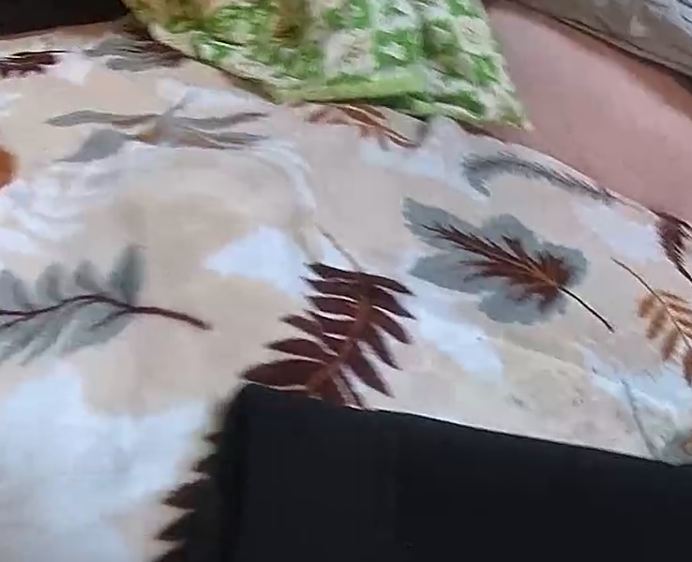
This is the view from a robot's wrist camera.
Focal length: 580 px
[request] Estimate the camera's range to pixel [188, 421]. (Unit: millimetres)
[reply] 194
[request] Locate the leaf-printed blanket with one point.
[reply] [35, 326]
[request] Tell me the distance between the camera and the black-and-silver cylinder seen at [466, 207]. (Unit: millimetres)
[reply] Not found
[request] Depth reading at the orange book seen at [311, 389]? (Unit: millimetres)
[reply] Not in the image
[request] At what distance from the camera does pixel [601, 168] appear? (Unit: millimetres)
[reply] 633
